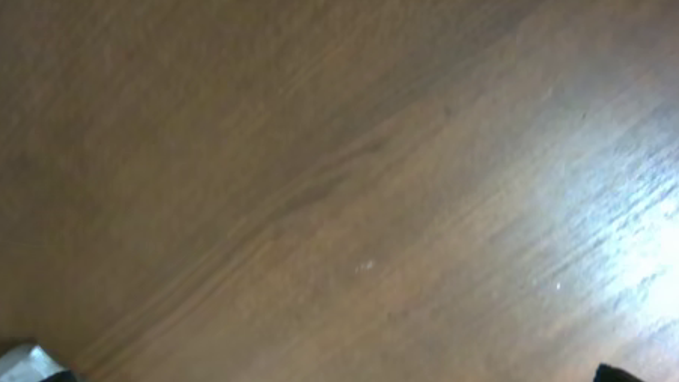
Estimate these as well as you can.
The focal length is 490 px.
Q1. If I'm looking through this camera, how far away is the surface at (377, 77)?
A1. 324 millimeters

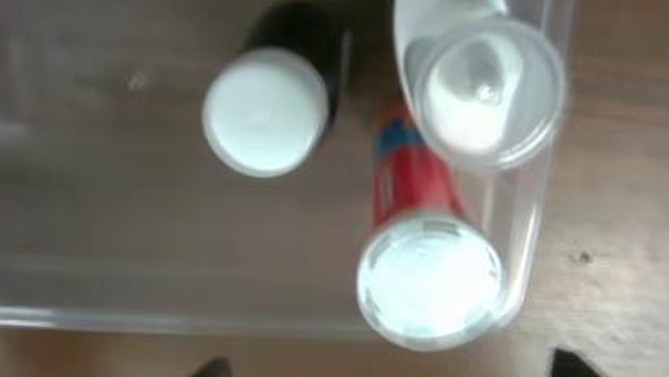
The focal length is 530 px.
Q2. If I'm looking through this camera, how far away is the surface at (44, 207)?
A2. 283 millimeters

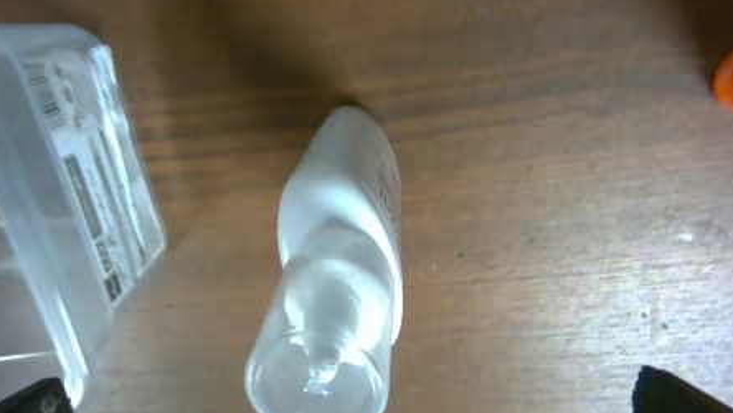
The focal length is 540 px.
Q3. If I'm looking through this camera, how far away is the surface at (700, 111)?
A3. 223 millimeters

